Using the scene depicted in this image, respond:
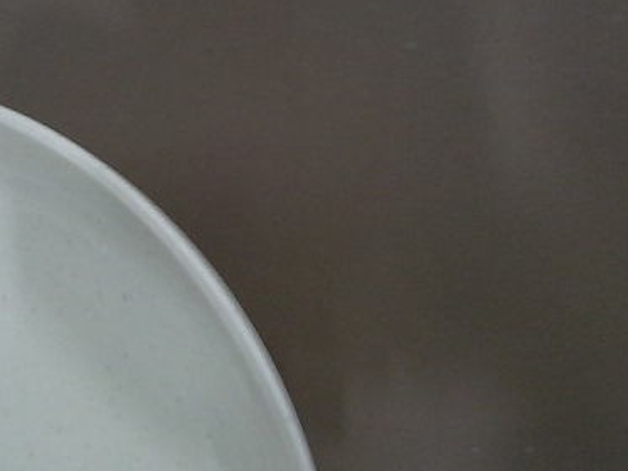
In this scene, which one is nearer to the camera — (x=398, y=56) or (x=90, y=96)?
(x=398, y=56)

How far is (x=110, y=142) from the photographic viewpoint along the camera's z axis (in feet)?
0.646

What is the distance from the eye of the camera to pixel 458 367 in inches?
7.28

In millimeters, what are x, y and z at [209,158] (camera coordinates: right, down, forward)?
(-26, -19, 190)

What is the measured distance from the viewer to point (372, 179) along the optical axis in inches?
7.10

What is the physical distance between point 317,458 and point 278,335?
0.032 metres

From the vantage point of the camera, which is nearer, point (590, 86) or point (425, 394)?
point (590, 86)

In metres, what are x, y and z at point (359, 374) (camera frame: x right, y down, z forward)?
(0.011, 0.033, 0.192)

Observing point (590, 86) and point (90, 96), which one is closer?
point (590, 86)

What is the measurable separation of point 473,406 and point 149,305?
0.079 meters

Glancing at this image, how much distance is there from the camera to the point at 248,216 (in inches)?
7.52

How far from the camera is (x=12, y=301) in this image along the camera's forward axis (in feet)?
0.639

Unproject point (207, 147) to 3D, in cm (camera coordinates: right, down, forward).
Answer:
(-2.6, -2.2, 19.0)

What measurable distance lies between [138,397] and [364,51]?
10.0 cm

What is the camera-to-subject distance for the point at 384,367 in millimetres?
190

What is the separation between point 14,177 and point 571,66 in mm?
130

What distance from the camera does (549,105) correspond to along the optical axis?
16.6 cm

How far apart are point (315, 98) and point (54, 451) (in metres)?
0.111

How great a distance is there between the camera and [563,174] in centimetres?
16.8

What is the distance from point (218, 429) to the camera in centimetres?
18.9

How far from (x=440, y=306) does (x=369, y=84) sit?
53 millimetres
